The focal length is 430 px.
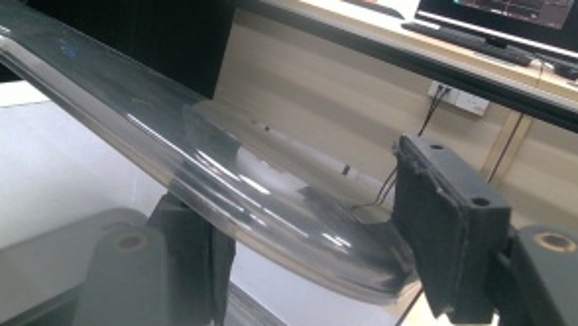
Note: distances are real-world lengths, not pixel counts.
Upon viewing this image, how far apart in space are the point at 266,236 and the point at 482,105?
4.285ft

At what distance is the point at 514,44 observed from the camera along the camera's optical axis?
147.1 centimetres

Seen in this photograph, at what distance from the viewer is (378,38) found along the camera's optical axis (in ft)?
3.445

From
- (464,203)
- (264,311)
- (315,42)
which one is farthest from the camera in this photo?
(315,42)

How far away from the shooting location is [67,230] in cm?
29.9

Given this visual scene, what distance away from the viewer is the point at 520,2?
142.7cm

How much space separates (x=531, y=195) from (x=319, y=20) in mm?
807

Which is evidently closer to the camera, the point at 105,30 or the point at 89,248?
the point at 89,248

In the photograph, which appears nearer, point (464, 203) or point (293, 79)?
point (464, 203)

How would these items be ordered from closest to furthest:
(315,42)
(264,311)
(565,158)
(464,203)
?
1. (464,203)
2. (264,311)
3. (565,158)
4. (315,42)

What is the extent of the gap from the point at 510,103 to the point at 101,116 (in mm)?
957

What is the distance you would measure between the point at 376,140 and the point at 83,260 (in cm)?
126.4

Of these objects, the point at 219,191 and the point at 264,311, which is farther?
the point at 264,311

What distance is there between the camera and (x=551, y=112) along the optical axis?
33.73 inches

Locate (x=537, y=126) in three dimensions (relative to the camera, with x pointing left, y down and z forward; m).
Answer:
(-0.701, -0.103, 1.211)

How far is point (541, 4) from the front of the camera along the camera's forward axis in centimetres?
139.4

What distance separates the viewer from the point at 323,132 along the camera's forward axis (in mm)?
1567

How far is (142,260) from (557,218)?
1441mm

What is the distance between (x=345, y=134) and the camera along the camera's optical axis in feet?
4.988

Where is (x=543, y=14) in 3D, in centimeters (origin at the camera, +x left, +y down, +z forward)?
(-84.1, -49.1, 139.9)

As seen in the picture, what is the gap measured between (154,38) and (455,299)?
1.512 meters

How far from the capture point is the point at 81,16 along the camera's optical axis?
55.75 inches

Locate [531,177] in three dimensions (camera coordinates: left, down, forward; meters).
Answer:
(-0.706, 0.042, 1.257)
